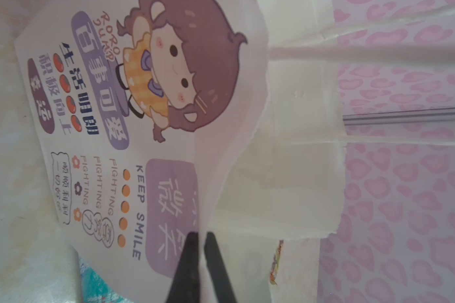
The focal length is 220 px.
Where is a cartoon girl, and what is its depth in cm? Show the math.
Position in the image: (182, 61)
Edge pixels: (136, 7), (220, 114)
Apparent size = sqrt((220 - 136)^2 + (114 - 7)^2) = 136 px
Actual size ≈ 6.1 cm
Depth = focal length * actual size / apparent size = 220 * 6.1 / 136 = 9.9 cm
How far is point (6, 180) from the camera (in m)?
0.24
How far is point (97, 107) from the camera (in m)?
0.15
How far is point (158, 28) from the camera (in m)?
0.10
